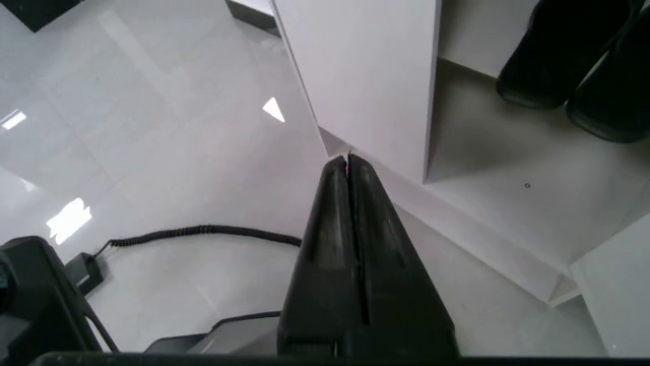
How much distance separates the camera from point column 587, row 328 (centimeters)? 48.2
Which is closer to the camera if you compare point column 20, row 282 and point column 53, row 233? point column 20, row 282
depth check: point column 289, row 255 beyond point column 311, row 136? Nope.
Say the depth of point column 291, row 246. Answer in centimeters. 65.9
